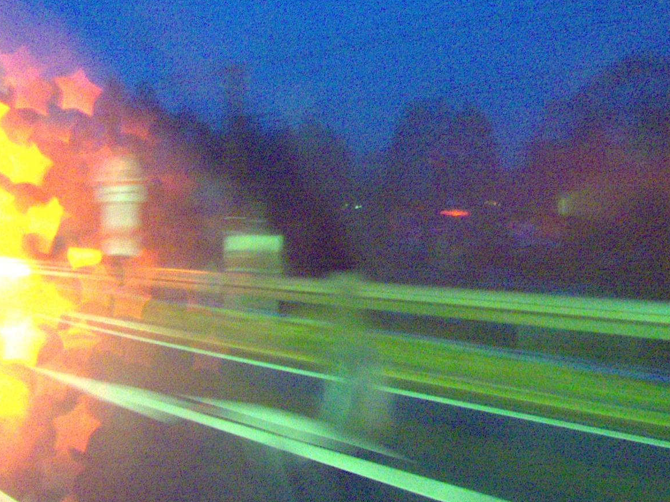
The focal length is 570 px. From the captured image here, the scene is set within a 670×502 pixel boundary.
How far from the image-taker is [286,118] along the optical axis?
17.7 metres

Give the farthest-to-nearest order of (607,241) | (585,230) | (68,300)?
(607,241), (585,230), (68,300)

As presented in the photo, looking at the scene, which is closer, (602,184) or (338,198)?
(338,198)

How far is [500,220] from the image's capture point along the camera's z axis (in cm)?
2221

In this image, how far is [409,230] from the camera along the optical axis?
2559cm

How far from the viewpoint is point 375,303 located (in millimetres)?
6573

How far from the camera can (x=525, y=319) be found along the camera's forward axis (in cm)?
568

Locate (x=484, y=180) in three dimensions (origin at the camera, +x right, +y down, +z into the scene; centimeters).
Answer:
(498, -236, 2023)

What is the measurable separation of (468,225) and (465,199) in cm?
92

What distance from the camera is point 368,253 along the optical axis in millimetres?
27846

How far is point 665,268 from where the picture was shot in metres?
44.6

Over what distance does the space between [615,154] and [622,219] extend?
548 centimetres

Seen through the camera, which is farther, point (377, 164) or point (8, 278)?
point (377, 164)

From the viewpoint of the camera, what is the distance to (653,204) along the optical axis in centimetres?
4326

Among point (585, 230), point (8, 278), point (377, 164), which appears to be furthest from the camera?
point (585, 230)

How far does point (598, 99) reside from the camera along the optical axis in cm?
4595

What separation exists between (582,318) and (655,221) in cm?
3897

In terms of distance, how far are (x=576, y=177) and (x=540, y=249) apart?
30922 millimetres

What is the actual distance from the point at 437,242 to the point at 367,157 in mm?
4452

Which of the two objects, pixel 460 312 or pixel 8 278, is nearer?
pixel 460 312

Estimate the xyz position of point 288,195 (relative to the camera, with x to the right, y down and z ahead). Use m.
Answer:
(-1.96, -2.26, 24.02)

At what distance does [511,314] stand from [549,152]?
137 ft

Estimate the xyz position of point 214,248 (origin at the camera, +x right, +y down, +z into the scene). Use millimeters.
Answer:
(-6339, -118, 29592)
